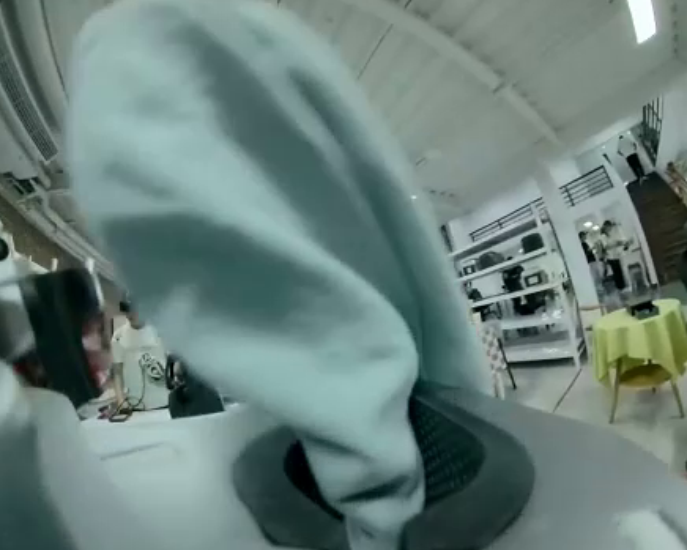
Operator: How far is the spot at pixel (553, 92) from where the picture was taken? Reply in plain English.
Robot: About 4.7 ft.
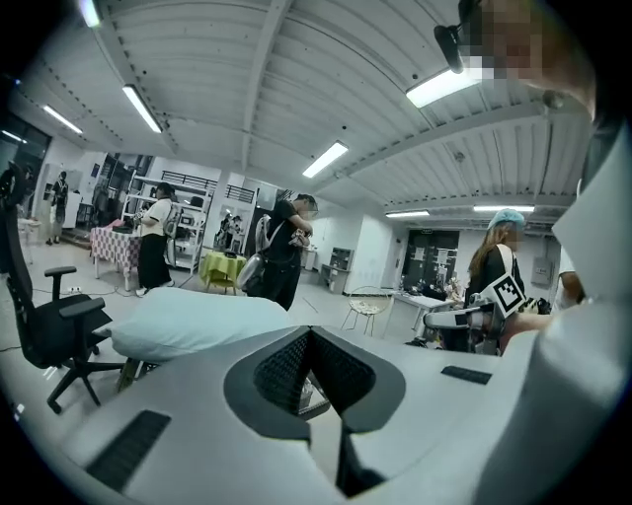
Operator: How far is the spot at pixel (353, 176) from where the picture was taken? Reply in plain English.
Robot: About 9.1 ft.
